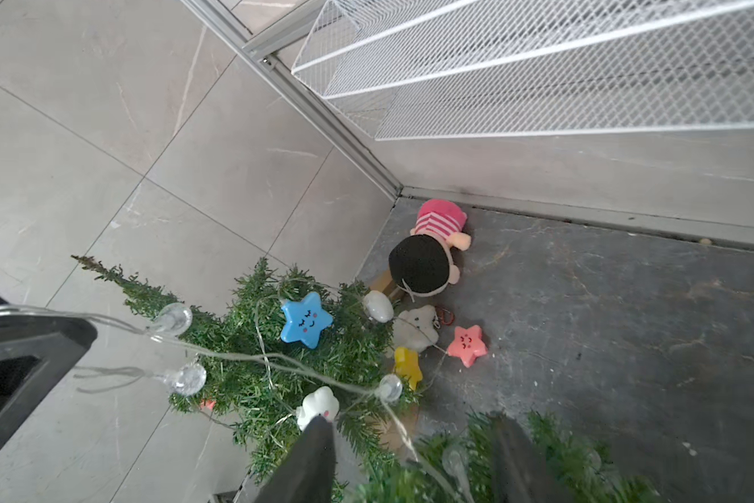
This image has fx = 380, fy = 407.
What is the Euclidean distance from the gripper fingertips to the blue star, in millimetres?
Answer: About 350 millimetres
